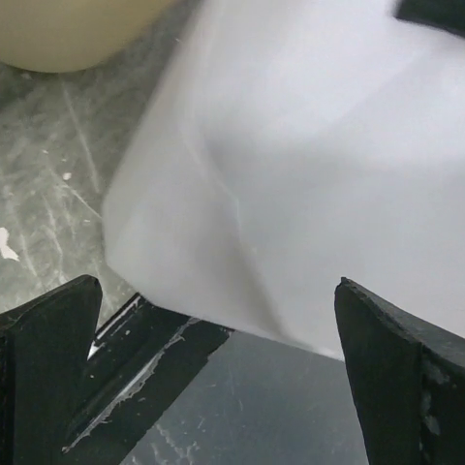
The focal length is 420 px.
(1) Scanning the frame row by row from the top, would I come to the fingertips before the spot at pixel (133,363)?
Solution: Yes
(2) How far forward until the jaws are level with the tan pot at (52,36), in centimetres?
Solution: Around 20.2 cm
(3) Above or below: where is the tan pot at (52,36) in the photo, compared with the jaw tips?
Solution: Above
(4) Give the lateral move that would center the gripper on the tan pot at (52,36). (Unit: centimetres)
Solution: Left 11.8 cm
